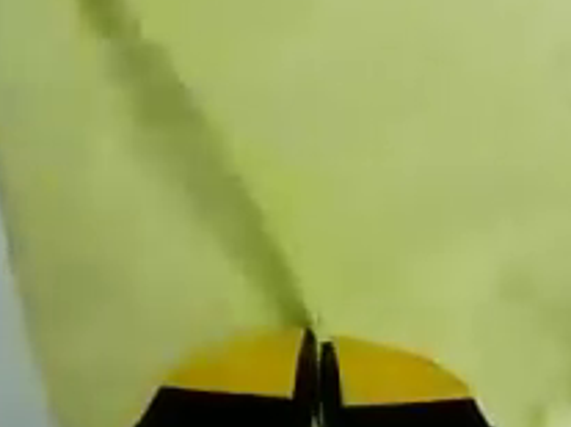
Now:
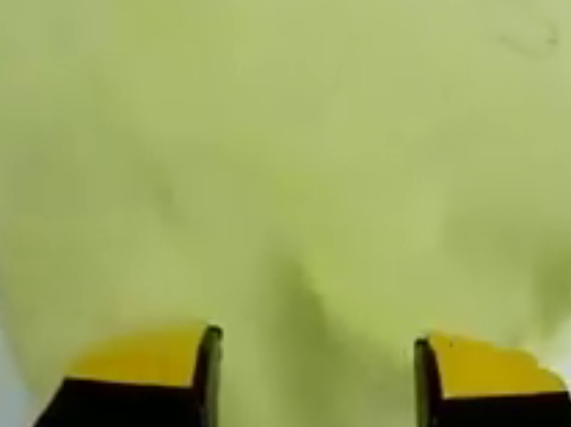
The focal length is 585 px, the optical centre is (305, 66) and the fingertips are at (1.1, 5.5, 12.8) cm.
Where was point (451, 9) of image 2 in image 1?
[519, 58]
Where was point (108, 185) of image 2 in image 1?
[152, 181]
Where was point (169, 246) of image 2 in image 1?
[210, 257]
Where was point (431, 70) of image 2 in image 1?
[495, 119]
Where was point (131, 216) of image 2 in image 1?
[172, 217]
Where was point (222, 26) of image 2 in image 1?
[288, 34]
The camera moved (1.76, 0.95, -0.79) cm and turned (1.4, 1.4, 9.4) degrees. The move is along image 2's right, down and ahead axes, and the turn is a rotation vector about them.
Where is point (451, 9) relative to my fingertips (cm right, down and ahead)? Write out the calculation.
In image 1: (519, 58)
Lens distortion: too large to triangulate
Depth ≈ 20.6 cm
Right of the camera = (x - centre x) · depth / focal length = (451 - 305) · 20.6 / 585 = 5.1 cm
Down from the camera = (y - centre y) · depth / focal length = (9 - 66) · 20.6 / 585 = -2.0 cm
From the fingertips = (right, down, depth) - fingertips = (5.1, -2.0, 20.6) - (1.1, 5.5, 12.8) = (4.0, -7.5, 7.8) cm
Between the fingers? no
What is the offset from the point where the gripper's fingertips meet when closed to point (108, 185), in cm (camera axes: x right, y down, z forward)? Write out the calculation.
In image 1: (152, 181)
Lens distortion: too large to triangulate
Depth ≈ 16.6 cm
Right of the camera ≈ -5.9 cm
Down from the camera ≈ 3.6 cm
From the fingertips = (right, down, depth) - fingertips = (-5.9, 3.6, 16.6) - (1.1, 5.5, 12.8) = (-7.0, -1.9, 3.8) cm
Between the fingers? no
